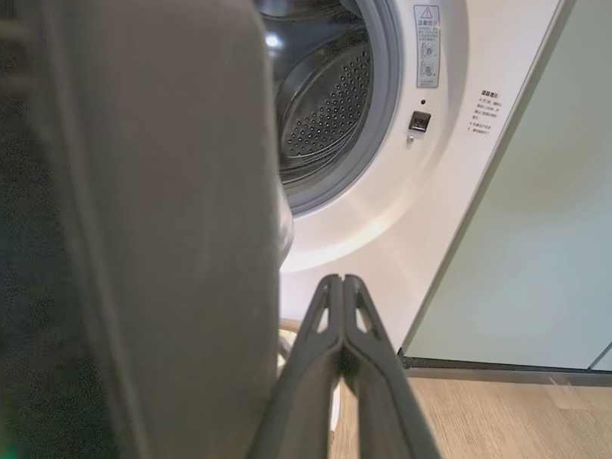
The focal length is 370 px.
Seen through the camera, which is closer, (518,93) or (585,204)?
(518,93)

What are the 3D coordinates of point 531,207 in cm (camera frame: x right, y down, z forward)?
(29.8, -2.9, 46.1)

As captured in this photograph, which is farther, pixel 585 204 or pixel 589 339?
pixel 589 339

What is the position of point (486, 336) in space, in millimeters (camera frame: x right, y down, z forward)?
(309, 185, 605)

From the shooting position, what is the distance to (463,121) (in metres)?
0.398

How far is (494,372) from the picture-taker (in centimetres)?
73.3

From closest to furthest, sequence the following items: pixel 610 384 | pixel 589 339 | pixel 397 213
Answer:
pixel 397 213
pixel 589 339
pixel 610 384

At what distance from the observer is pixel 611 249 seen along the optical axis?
0.502 m

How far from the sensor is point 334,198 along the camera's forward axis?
47.6cm

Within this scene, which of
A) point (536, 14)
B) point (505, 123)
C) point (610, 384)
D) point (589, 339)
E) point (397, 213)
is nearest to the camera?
point (536, 14)

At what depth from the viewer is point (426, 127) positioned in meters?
0.421

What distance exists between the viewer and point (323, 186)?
46.7cm

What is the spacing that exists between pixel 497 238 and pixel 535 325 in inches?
8.76

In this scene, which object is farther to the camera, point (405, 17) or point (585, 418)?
point (585, 418)

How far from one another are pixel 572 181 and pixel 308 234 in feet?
1.151

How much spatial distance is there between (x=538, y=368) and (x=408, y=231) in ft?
1.509

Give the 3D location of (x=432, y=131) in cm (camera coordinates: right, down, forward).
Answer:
(14.8, -11.4, 42.3)

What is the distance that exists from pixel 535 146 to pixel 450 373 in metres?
0.487

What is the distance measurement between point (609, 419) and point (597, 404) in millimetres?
36

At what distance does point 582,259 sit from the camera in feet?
1.681

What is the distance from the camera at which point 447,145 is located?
415 millimetres

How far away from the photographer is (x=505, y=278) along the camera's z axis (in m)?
0.530

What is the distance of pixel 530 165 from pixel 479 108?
10.8 cm
